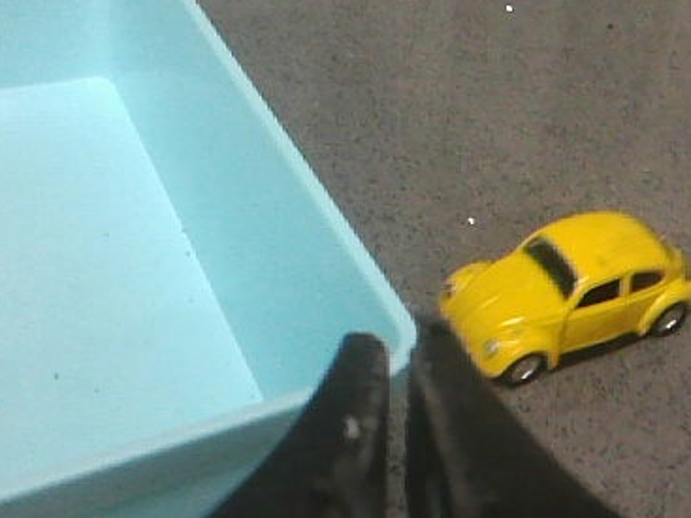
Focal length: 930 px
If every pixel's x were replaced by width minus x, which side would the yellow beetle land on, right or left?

Left

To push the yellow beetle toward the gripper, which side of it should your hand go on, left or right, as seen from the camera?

Right

